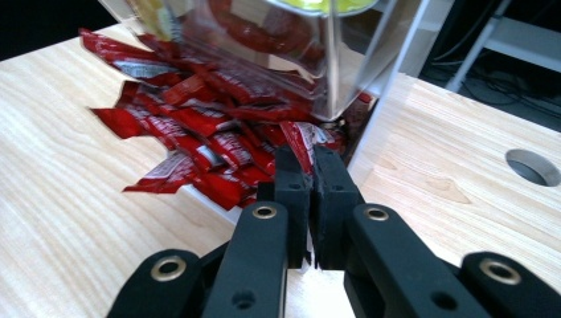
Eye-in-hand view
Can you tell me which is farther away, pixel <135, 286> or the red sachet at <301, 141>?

I think the red sachet at <301, 141>.

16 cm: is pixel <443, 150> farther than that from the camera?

yes

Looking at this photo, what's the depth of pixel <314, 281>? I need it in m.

The camera is 0.192 m from pixel <314, 281>.

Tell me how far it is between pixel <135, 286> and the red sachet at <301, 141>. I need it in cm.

They're about 6.7 cm apart.

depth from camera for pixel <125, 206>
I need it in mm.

Approximately 221 mm.

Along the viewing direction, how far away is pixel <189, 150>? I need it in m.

About 0.134 m from the camera.

